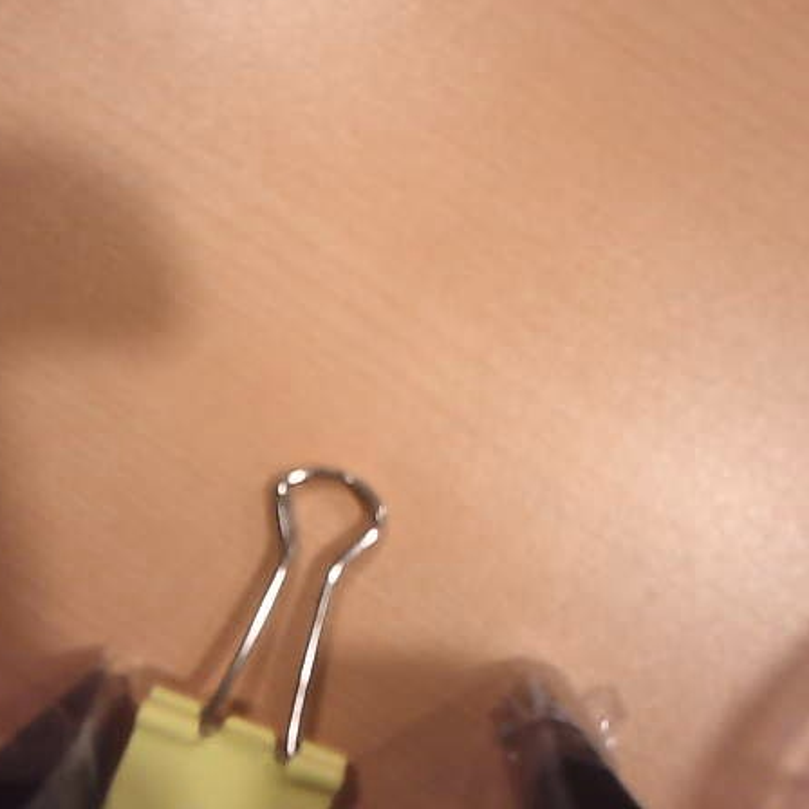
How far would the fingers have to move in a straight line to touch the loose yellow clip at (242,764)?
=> 1.0 centimeters in a straight line.
